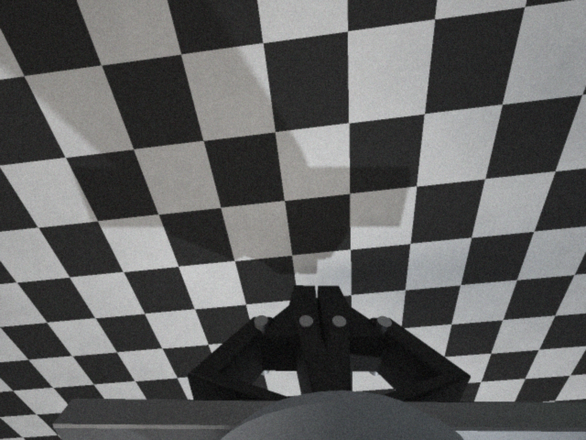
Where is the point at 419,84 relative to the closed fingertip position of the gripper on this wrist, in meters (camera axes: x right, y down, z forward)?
(0.035, -0.084, -0.020)

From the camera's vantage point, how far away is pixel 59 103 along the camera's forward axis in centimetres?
8.7

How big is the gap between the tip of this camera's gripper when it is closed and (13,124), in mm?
137

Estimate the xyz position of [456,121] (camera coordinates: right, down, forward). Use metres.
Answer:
(0.062, -0.037, 0.090)

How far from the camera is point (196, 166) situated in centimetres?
9.7

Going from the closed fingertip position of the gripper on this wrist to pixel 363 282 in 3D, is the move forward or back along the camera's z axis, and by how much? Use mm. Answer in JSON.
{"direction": "forward", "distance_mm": 18}

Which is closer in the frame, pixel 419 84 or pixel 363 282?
pixel 419 84

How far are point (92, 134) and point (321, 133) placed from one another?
0.088m

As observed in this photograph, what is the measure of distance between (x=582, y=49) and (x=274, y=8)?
0.105m

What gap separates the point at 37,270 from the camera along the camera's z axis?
118mm

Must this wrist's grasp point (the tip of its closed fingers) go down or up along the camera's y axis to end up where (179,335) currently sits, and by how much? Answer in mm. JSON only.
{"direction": "down", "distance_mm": 31}

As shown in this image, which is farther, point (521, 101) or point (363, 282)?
point (363, 282)

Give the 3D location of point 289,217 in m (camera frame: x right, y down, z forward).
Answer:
(-0.001, -0.001, 0.106)

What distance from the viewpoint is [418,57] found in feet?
0.267

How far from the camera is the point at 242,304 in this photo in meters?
0.128

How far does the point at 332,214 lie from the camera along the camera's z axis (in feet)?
0.347

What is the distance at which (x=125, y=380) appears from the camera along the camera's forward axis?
155 millimetres

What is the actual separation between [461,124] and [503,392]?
188mm

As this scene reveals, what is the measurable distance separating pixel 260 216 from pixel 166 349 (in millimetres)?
106

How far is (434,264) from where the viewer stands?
0.117 metres

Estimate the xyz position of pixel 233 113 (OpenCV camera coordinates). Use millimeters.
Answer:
(-22, -40, 88)

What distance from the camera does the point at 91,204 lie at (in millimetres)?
103

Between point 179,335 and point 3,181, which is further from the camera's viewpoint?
point 179,335

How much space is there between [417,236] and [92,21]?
14.6 cm
